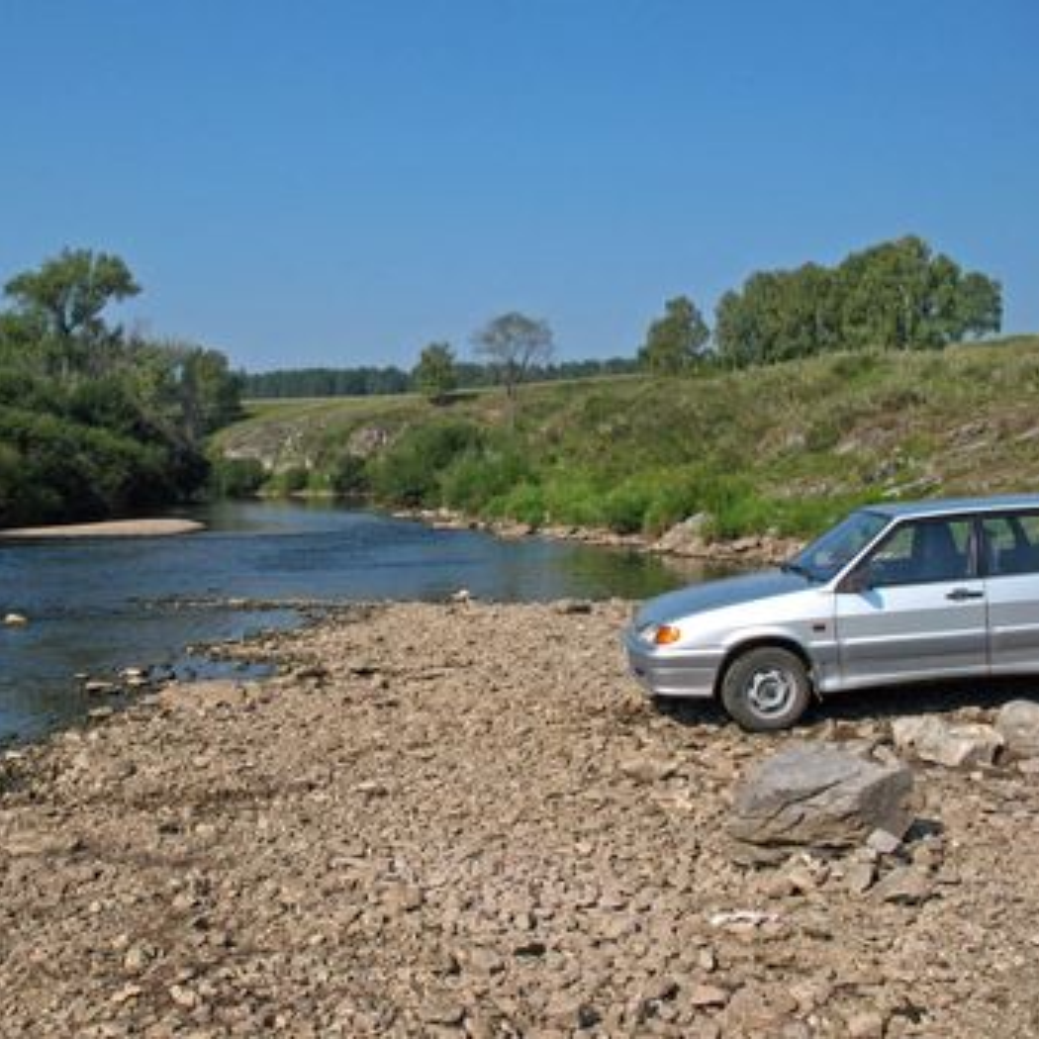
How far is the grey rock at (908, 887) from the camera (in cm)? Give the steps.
Edge pixels: (874, 887), (934, 887)
Physical size ≈ 35.3 cm
Size in the image = 934 - 874 = 60 px
Focal length ≈ 1190 px
Depth = focal length * physical size / size in the image = 1190 * 35.3 / 60 = 700.1 cm
